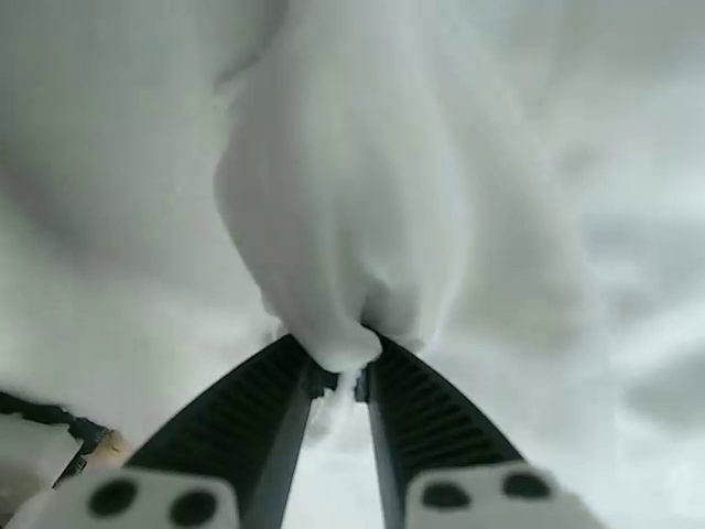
is the spot at pixel column 282, row 470 further away than 0.06 metres from cam yes
Quick sanity check: the spot at pixel column 669, row 450 more than 0.3 metres out from the camera? no
does the spot at pixel column 701, row 235 sit further than 0.19 metres away from the lens no
Say how far the spot at pixel column 282, row 470 is from the spot at pixel column 633, row 207. Use m. Digits only. 0.080
Report the depth value at the spot at pixel column 51, row 462. Use m. Digits only. 0.152
